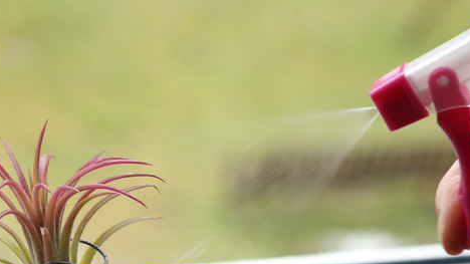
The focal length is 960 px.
estimated 3D distance, the spot at (39, 246) to the pink plant leaf located at (16, 166) (mm): 30
Euclidean distance the pink trigger located at (462, 142) to the plant rosette located at (55, 238) (mm): 134
estimated depth of the pink spray nozzle located at (397, 99) (mm): 297
Euclidean the spot at (409, 40)–the pink spray nozzle located at (397, 99) (mm): 181
the pink trigger located at (462, 142) depth value (mm): 303
the pink plant leaf located at (16, 166) depth estimate (mm): 321
nearer the camera, the spot at (201, 232) or the plant rosette located at (55, 238): plant rosette located at (55, 238)
nearer the camera, the spot at (39, 246) or the spot at (409, 40): spot at (39, 246)
